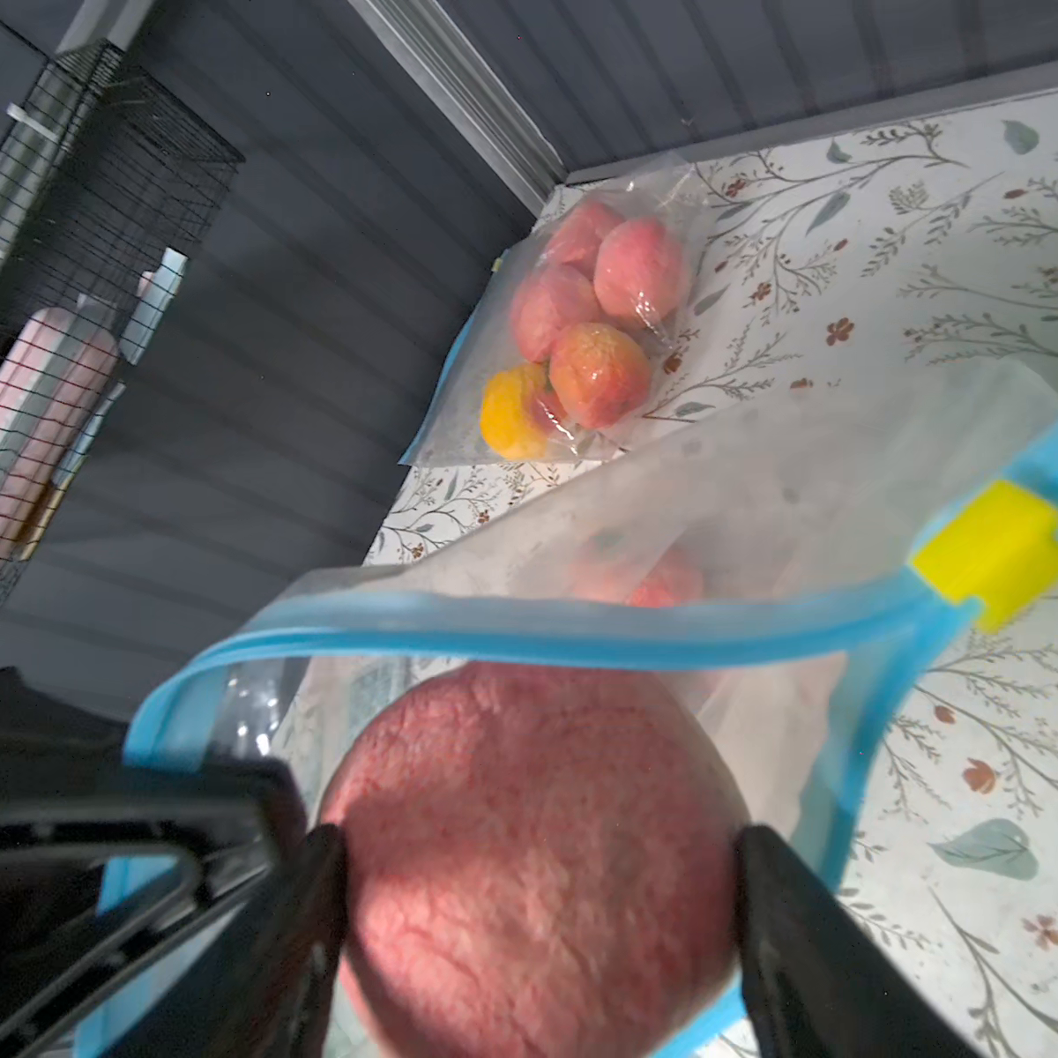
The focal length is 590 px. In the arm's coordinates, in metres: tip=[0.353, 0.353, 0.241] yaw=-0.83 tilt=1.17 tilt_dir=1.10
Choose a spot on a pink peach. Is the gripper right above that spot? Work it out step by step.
Pink peach: pixel (534, 853)
Where the gripper would land: (552, 857)
Offset right in the image ≈ 0.008 m, after correcting for the viewing angle (in raw pixels, the point is left of the landing spot)
Offset up in the image ≈ -0.002 m
Image right, in the arm's axes = (cos(yaw), sin(yaw)) = (cos(-0.83), sin(-0.83)) = (0.675, -0.738)
Image up, in the arm's axes = (-sin(yaw), cos(yaw)) = (0.738, 0.675)
Move = offset right · image right + offset up · image up = 0.008 · (0.675, -0.738) + (-0.002) · (0.738, 0.675) = (0.004, -0.007) m
Target = tip + move = (0.353, 0.353) + (0.004, -0.007) = (0.357, 0.346) m
Length of the move = √(0.004² + (-0.007)²) = 0.008 m
Lined up (within 0.02 m)? 0.008 < 0.02, so yes
